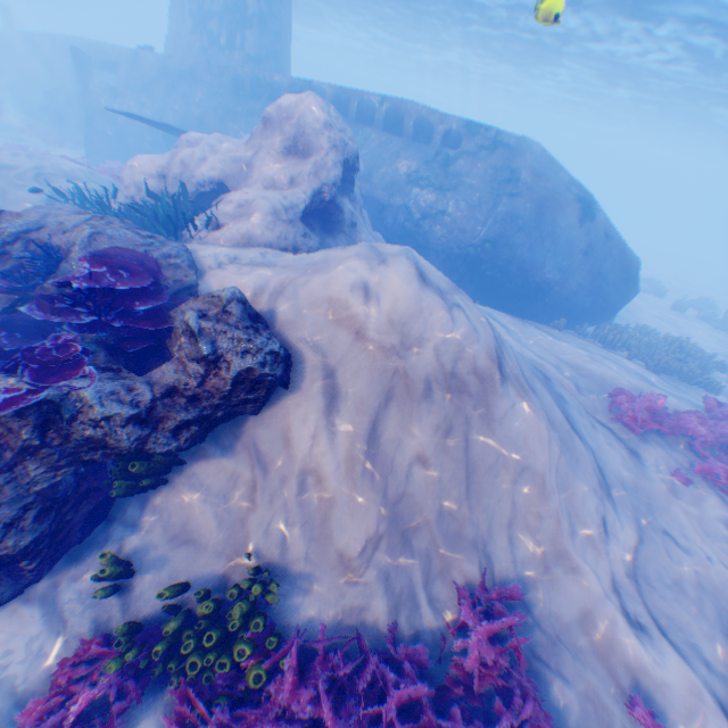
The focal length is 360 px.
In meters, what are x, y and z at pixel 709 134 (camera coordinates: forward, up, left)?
(40.81, 25.70, -38.71)

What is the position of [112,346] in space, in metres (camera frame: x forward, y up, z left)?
(5.20, 0.25, 3.60)

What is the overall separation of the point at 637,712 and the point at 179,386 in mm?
7311

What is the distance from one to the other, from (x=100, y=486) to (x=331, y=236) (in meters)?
8.12

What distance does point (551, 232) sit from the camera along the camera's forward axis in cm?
1326

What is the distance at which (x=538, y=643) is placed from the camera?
17.5ft

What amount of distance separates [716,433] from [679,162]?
325 ft

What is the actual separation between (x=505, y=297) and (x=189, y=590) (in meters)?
13.5

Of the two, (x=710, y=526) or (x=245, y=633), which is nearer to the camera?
(x=245, y=633)

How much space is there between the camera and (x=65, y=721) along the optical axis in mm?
3578

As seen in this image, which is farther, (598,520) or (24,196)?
(24,196)

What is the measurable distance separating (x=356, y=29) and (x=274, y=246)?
41.6m

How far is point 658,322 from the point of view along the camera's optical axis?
20750mm

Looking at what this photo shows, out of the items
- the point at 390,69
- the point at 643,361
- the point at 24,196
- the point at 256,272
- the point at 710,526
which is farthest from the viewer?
the point at 390,69

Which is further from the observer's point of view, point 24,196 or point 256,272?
point 24,196

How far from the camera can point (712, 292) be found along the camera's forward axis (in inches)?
1276

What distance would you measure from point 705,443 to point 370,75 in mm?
87530

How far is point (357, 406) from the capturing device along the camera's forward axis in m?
5.05

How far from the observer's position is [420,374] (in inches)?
203

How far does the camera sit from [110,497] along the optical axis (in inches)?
213

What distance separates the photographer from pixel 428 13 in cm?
2561

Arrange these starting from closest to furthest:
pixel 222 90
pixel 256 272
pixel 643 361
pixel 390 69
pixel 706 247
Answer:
1. pixel 256 272
2. pixel 643 361
3. pixel 222 90
4. pixel 390 69
5. pixel 706 247

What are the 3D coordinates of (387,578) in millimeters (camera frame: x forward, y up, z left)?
(5062, -2982, -324)
